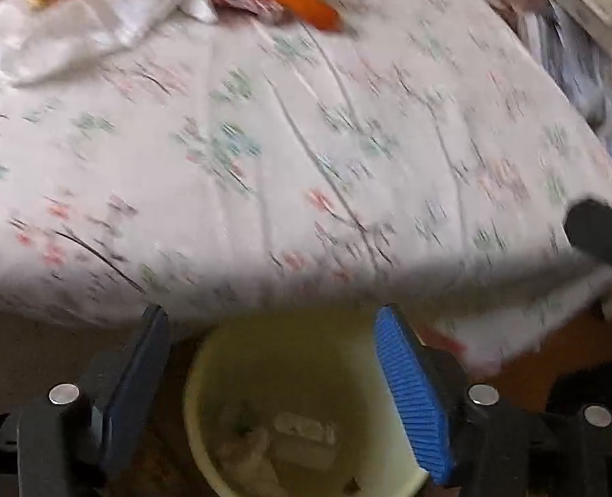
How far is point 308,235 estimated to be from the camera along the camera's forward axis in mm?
182

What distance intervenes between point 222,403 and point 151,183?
0.355m

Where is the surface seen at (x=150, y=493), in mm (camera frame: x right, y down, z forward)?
(-158, 269, 371)

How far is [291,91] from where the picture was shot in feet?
0.768

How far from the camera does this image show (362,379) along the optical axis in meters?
0.464

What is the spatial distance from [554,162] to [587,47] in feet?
2.605

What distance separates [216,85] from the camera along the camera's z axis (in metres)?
0.223

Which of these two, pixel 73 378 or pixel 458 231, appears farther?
pixel 73 378

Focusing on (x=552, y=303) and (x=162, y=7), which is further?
(x=552, y=303)

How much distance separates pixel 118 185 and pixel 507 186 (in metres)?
0.215

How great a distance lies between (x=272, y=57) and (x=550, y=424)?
0.250m

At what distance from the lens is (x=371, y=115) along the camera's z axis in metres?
0.238

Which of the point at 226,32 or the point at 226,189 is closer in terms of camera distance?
the point at 226,189

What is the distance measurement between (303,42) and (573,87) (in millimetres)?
836

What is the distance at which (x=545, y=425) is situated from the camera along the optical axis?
73 millimetres

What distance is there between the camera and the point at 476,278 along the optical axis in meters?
0.210

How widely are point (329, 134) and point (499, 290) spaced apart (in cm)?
13.6

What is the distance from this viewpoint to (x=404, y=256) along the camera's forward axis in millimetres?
192

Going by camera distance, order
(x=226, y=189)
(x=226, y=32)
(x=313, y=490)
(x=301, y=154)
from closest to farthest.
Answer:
(x=226, y=189), (x=301, y=154), (x=226, y=32), (x=313, y=490)

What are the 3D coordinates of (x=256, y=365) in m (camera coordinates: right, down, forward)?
(-0.059, 0.145, 0.501)

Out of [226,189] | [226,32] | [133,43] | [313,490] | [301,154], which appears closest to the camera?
[226,189]

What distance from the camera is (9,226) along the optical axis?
5.82 inches

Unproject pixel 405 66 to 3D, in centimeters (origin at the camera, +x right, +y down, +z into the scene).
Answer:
(7.5, -13.1, 27.9)
